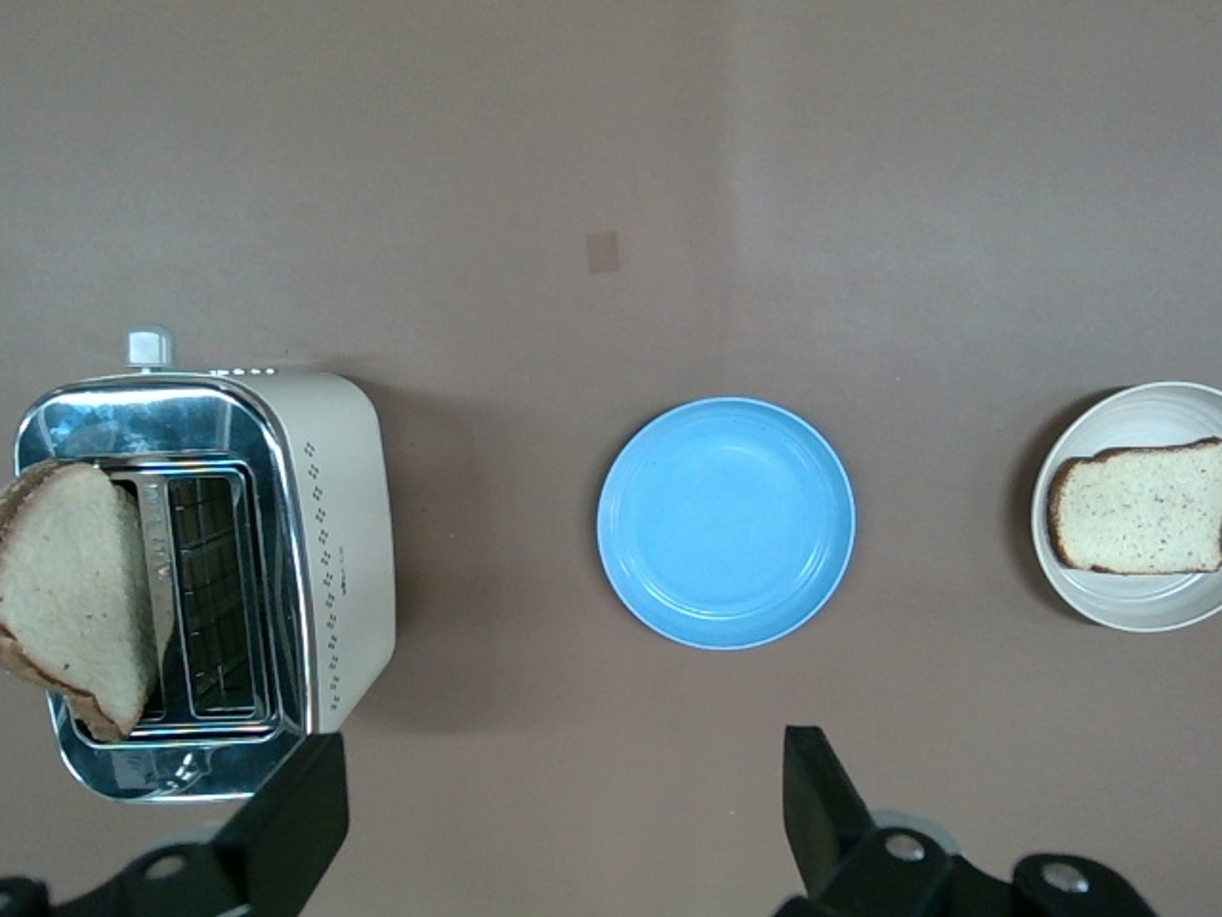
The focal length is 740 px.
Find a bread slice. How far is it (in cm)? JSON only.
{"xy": [1131, 511], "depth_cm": 57.4}
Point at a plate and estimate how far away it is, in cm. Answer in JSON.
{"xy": [728, 516], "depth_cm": 58.4}
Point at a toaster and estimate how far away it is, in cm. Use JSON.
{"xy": [252, 469], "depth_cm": 40.1}
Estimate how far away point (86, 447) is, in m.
0.397
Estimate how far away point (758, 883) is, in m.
0.636
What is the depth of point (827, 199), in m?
0.556
